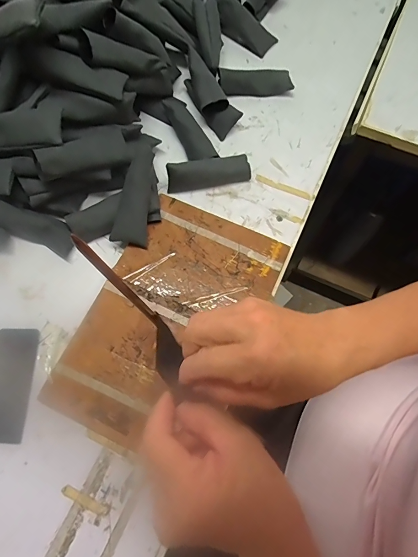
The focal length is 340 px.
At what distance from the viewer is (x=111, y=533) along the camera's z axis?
1.060 feet

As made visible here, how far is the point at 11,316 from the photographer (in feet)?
1.29

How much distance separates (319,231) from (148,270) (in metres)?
0.65

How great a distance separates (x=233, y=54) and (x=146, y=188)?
0.30m

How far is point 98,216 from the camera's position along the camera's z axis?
16.34 inches

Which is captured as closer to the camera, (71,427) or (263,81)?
(71,427)

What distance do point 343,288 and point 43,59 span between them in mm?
922

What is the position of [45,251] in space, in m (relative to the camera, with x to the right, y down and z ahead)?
(-0.201, -0.033, 0.420)

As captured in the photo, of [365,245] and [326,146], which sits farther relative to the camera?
[365,245]

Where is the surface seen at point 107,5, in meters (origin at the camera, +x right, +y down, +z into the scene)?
(-0.112, -0.302, 0.378)

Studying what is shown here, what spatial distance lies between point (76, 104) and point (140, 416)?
1.148 ft

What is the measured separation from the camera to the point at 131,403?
35.1 cm

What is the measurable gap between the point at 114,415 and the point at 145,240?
0.19 metres

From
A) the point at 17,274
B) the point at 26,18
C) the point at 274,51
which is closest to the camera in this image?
the point at 26,18

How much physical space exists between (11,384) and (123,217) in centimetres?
21.5

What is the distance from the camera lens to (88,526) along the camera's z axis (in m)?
0.32

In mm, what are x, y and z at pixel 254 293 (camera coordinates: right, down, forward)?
(52, 17, 388)

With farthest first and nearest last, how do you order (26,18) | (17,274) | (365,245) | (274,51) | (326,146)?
(365,245) → (274,51) → (326,146) → (17,274) → (26,18)

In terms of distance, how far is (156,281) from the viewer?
394 millimetres

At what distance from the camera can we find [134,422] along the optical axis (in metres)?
0.34

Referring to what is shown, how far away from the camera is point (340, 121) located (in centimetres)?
48.2

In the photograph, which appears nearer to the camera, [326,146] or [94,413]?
[94,413]

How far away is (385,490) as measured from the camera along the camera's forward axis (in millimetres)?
257
